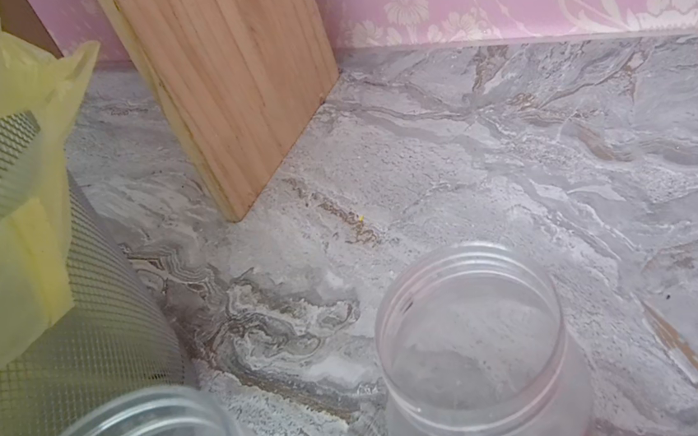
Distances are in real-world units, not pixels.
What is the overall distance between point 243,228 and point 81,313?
19.0 cm

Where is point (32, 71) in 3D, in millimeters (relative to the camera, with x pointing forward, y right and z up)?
(214, -112, 51)

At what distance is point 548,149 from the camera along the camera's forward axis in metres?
0.41

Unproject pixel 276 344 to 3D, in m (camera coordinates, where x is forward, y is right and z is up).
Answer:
(0.364, -0.041, -0.071)

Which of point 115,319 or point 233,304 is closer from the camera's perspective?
point 115,319

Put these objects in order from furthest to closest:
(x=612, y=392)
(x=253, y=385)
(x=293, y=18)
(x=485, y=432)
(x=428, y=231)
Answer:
(x=293, y=18), (x=428, y=231), (x=253, y=385), (x=612, y=392), (x=485, y=432)

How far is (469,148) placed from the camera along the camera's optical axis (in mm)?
435

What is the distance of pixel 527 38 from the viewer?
550mm

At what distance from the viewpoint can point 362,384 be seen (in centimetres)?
32.7

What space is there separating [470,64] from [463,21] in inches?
2.93

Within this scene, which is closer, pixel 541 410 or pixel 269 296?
pixel 541 410

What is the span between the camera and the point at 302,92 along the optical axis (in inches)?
20.36

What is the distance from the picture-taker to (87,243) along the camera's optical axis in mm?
279

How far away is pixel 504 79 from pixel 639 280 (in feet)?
0.76

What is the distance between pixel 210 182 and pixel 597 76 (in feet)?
1.08

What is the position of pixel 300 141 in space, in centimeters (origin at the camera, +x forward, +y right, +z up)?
(51.3, -4.0, 6.8)

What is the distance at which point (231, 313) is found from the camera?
39.5 centimetres

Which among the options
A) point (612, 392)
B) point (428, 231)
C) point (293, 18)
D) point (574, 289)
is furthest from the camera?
point (293, 18)

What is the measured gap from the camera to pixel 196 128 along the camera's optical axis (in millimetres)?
406

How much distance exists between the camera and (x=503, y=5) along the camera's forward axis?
1.759 feet

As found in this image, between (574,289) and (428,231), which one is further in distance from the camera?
(428,231)

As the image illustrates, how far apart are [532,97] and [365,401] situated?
27.8 cm

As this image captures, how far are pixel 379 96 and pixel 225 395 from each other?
0.950 ft
